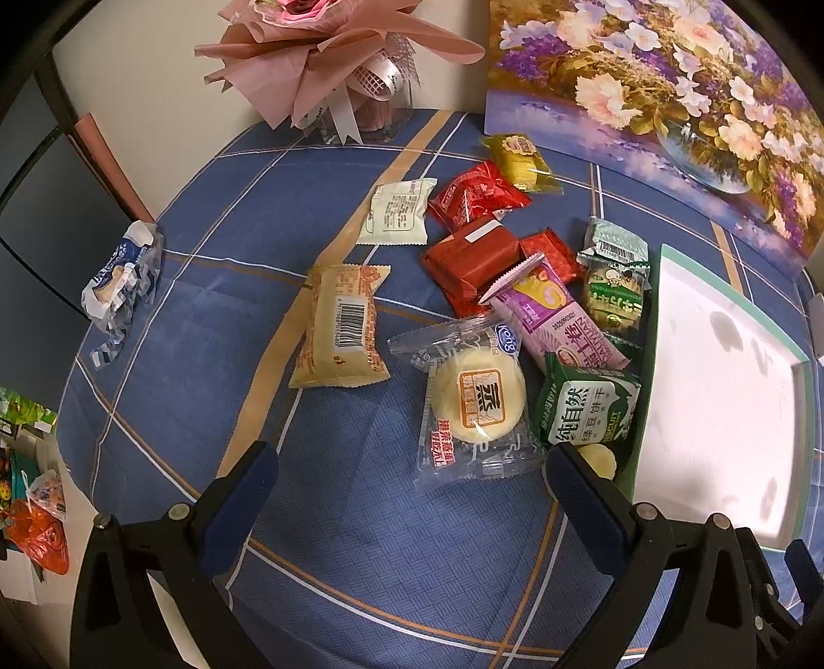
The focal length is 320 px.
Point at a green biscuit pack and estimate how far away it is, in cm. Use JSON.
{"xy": [582, 405], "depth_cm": 15.5}
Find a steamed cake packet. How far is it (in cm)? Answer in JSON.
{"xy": [530, 296], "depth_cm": 19.6}
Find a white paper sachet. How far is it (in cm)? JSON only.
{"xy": [399, 205], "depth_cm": 27.3}
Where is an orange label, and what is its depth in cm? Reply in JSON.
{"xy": [482, 389], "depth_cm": 16.6}
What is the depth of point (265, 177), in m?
0.362
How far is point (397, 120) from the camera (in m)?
0.368
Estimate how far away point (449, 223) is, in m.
0.259
